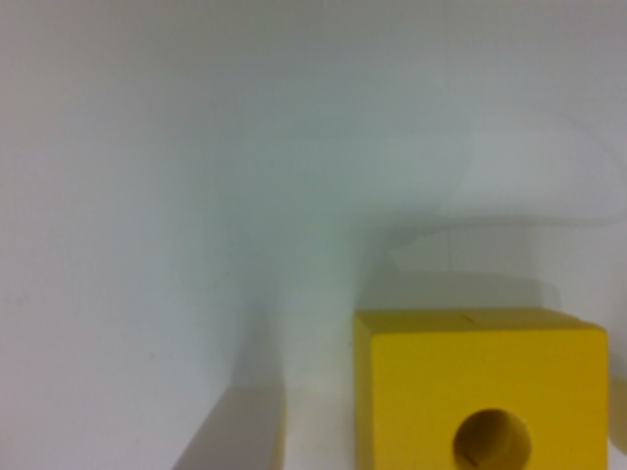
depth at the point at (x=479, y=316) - 145 mm
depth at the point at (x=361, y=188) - 153 mm
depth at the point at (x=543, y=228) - 156 mm
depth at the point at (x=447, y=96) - 154 mm
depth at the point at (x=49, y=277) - 150 mm
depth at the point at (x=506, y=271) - 156 mm
